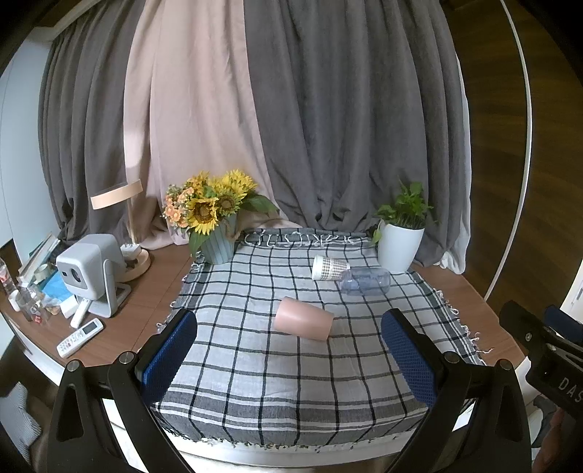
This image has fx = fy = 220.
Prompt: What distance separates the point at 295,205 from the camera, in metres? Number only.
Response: 0.763

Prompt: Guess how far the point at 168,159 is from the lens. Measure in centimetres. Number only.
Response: 59.8

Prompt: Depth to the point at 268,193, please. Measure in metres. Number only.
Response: 0.750

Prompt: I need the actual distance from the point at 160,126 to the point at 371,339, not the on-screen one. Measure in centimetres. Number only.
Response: 82.2

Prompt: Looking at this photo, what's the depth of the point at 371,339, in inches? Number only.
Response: 16.2

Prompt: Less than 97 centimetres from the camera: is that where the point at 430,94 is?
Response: yes

